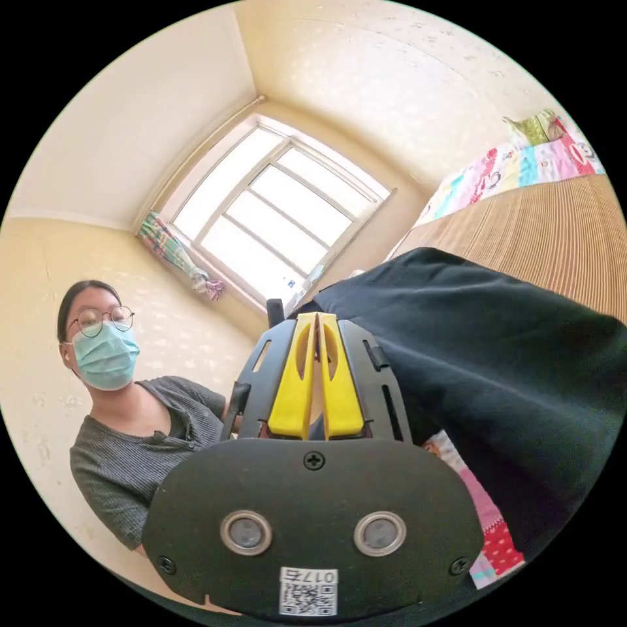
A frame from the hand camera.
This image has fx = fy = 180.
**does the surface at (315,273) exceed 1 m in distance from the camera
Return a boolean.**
true

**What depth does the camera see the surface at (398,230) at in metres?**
1.49 m

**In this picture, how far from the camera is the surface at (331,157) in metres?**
1.42 m

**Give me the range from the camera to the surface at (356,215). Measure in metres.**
1.65 m

